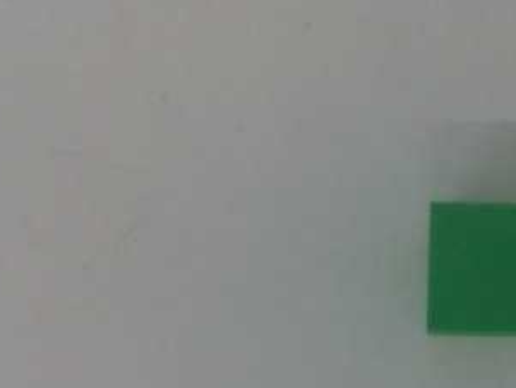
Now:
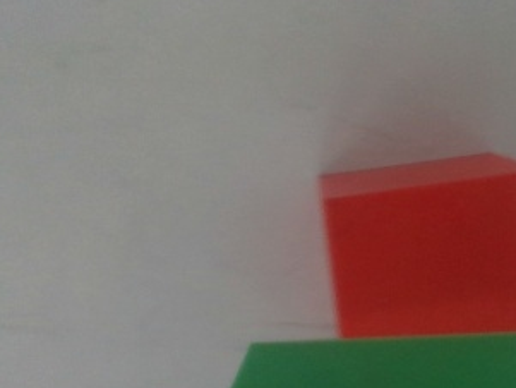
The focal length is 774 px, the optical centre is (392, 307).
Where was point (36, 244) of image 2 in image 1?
out of view
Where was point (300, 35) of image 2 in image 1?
out of view
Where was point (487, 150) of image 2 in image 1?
out of view
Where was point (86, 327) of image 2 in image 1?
out of view
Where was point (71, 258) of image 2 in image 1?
out of view
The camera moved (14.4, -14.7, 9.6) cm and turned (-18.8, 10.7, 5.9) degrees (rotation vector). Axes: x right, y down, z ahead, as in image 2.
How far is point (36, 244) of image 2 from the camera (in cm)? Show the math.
In image 1: out of view, so can't triangulate
Depth by eye ≈ 21.2 cm
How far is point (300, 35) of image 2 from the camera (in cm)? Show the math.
In image 1: out of view, so can't triangulate
Depth by eye ≈ 20.5 cm
